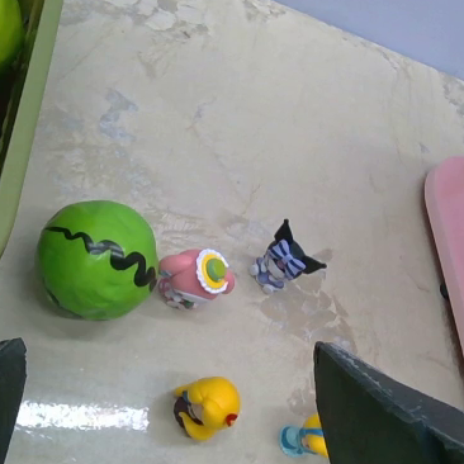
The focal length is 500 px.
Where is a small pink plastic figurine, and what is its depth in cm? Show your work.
Pixel: (195, 277)
Opposite edges: (183, 252), (204, 302)
Apparent span = sqrt((204 - 183)**2 + (302 - 252)**2) = 54 px
Actual span ~ 4.0 cm
Distance = focal length * actual span / apparent span = 500 * 4.0 / 54 = 37.0 cm
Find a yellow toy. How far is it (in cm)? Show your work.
Pixel: (207, 405)
Opposite edges: (197, 380), (216, 431)
Apparent span = sqrt((216 - 197)**2 + (431 - 380)**2) = 54 px
Actual span ~ 3.5 cm
Distance = focal length * actual span / apparent span = 500 * 3.5 / 54 = 32.4 cm
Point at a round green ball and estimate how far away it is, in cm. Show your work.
Pixel: (98, 259)
Opposite edges: (38, 265), (156, 255)
Apparent span = sqrt((156 - 38)**2 + (265 - 255)**2) = 118 px
Actual span ~ 7.4 cm
Distance = focal length * actual span / apparent span = 500 * 7.4 / 118 = 31.4 cm
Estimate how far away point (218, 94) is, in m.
0.521
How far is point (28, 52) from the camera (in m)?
0.256
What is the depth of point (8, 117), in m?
0.313
